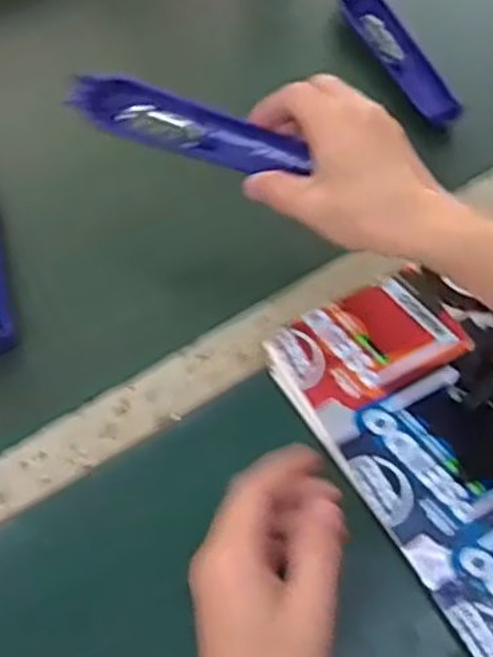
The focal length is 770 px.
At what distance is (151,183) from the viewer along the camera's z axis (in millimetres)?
767

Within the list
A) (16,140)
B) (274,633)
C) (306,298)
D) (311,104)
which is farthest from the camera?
(16,140)

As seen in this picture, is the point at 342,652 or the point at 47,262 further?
the point at 47,262

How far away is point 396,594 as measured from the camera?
1.451ft

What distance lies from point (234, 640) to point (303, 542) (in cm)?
5.8

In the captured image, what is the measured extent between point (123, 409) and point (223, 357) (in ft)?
0.241

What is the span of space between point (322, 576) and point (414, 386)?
5.85 inches

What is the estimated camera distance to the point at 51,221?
28.98 inches

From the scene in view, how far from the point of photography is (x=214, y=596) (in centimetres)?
37.9

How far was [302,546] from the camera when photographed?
0.392 metres

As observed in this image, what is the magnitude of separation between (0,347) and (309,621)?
275 mm

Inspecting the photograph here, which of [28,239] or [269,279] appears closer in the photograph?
[28,239]

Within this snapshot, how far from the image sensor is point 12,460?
48.2cm

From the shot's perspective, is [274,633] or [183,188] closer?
[274,633]

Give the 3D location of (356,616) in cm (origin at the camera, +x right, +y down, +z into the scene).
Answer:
(6.2, 16.2, 44.0)

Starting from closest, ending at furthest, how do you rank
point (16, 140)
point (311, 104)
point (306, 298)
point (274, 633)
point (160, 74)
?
point (274, 633) < point (311, 104) < point (306, 298) < point (16, 140) < point (160, 74)

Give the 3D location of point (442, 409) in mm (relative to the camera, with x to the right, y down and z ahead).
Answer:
(122, 50, 481)

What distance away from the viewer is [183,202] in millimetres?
776

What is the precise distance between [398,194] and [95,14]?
1.546ft

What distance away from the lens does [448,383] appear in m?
0.486

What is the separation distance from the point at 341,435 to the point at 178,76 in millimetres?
477

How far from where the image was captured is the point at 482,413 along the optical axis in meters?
0.476

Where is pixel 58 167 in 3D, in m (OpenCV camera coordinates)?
(-0.181, -0.155, 0.737)
